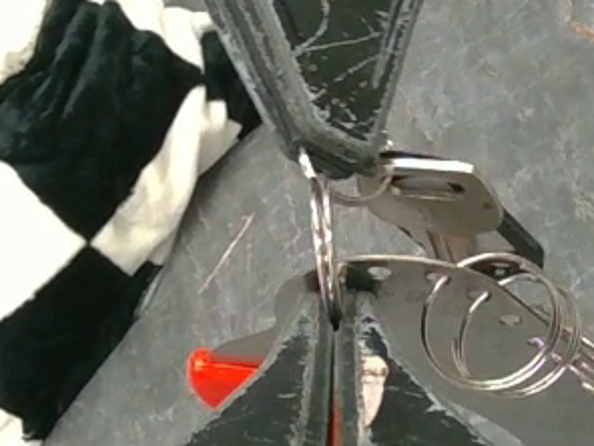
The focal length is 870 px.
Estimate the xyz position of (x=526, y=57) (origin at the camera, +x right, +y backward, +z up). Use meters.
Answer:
(0.147, -0.543, 0.106)

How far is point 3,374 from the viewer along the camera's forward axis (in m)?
0.627

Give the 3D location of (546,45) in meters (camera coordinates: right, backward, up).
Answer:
(0.158, -0.537, 0.112)

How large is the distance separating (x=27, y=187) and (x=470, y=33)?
32.0 centimetres

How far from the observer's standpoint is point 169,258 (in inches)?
26.84

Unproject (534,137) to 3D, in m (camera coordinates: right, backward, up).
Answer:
(0.141, -0.506, 0.051)

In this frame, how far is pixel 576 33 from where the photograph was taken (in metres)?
0.525

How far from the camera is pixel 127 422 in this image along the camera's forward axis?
613 millimetres

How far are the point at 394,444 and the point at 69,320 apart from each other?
57.0cm

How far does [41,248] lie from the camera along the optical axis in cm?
60.0

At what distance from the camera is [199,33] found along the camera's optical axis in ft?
2.344

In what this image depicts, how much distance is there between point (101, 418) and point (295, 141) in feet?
1.749

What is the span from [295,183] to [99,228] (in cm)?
14.1

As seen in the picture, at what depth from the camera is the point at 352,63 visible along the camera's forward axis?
14.3 centimetres

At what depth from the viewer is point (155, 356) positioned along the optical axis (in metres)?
0.632

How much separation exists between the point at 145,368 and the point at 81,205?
0.125 metres

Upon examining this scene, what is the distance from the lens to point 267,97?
144 millimetres
